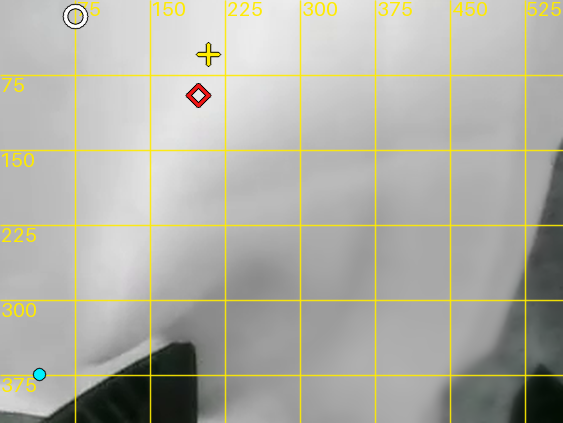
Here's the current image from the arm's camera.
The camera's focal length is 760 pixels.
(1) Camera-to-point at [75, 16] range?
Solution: 10.5 cm.
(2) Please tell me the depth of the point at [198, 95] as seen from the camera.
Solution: 11.1 cm.
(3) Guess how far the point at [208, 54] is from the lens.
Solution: 10.8 cm.
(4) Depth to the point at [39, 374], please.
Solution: 13.7 cm.
